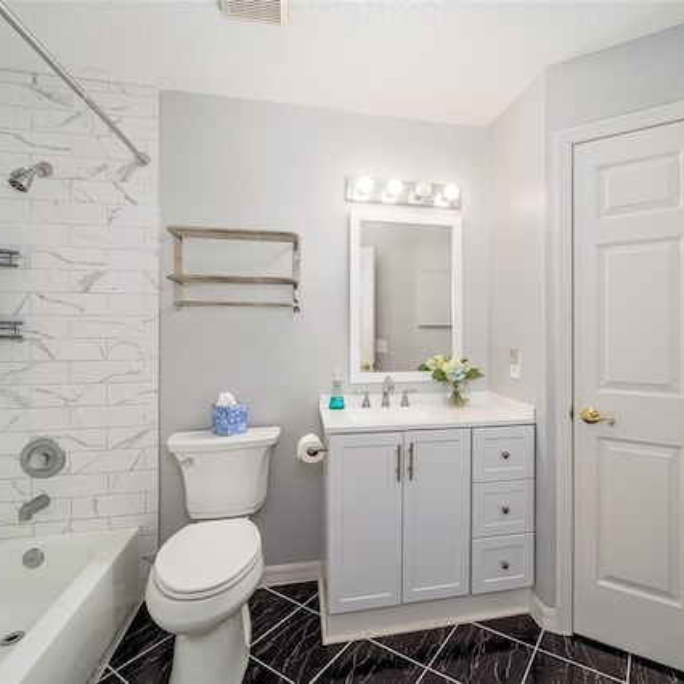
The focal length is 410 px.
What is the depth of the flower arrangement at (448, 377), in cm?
226.0
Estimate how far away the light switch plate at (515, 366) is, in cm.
210.6
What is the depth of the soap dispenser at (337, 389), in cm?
217.4
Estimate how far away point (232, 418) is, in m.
1.94
